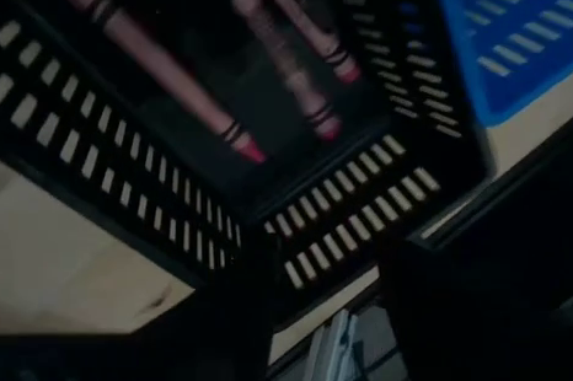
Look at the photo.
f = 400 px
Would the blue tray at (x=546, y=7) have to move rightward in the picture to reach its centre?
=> no
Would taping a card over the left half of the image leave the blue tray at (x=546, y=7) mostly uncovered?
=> yes
